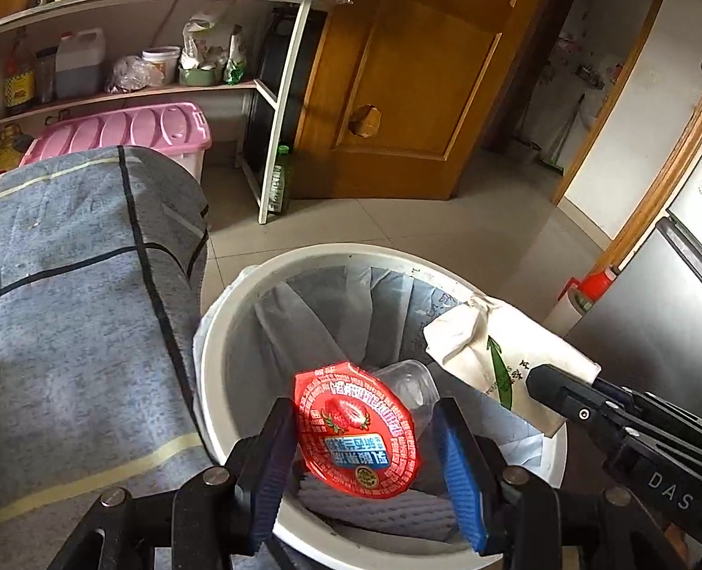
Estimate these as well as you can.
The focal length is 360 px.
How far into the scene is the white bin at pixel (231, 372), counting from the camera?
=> 0.187 m
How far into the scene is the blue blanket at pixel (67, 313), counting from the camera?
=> 0.176 m
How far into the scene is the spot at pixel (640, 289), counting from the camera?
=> 0.491 m
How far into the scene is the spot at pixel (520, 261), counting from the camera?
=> 1.457 m
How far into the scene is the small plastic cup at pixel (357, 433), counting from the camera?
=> 0.101 m
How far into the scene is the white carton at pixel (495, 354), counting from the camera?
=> 0.176 m
